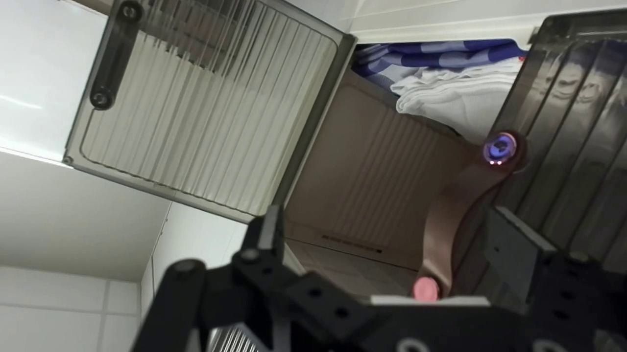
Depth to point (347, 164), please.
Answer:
424 millimeters
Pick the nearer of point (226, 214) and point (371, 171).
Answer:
point (226, 214)
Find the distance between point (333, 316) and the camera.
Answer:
83 millimeters
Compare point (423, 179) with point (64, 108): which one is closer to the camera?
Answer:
point (423, 179)
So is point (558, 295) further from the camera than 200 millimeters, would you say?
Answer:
no
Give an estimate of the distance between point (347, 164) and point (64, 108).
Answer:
1992 millimeters
